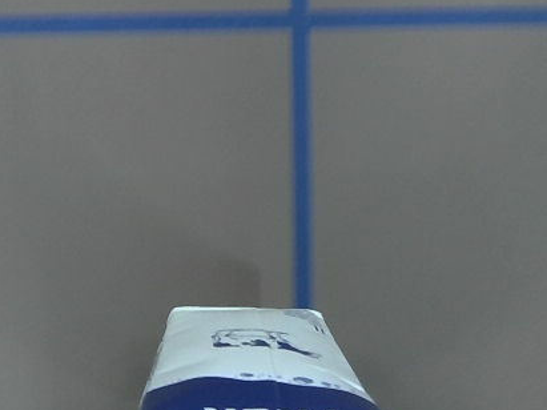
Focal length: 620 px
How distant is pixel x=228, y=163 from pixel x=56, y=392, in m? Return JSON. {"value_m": 0.156}
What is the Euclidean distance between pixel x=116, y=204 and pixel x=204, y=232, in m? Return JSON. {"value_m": 0.051}
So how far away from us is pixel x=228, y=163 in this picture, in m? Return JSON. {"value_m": 0.341}
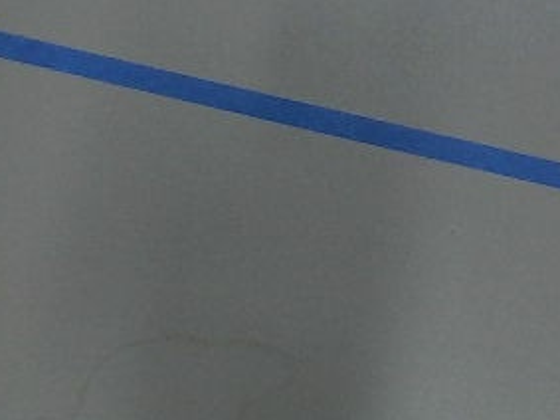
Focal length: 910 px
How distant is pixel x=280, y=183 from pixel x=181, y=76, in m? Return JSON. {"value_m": 0.057}
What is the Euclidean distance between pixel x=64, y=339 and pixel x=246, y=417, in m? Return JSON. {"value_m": 0.075}
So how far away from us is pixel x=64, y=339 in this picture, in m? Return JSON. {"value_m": 0.367}
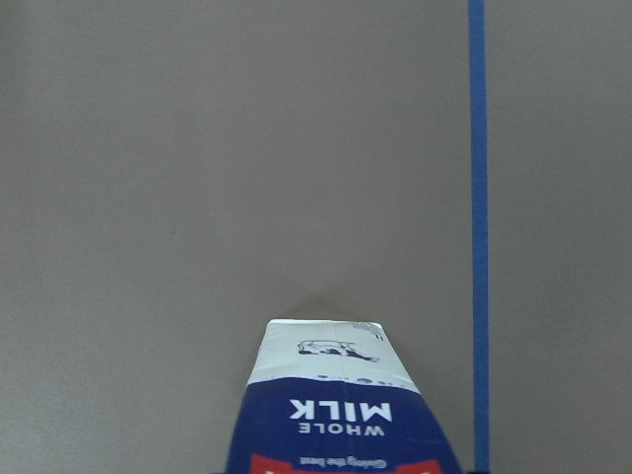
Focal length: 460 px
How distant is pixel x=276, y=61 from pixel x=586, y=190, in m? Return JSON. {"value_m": 0.214}
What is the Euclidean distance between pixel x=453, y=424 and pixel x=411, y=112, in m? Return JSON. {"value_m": 0.207}
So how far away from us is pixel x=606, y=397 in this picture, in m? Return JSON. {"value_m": 0.306}
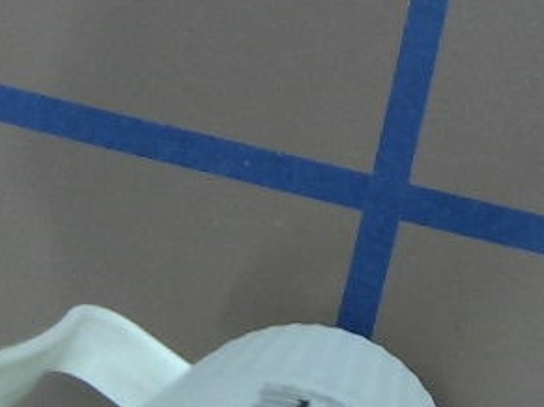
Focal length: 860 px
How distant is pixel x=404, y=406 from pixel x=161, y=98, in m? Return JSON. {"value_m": 0.107}
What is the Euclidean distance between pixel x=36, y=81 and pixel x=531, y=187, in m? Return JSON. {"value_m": 0.135}
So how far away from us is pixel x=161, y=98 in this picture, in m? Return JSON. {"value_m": 0.235}
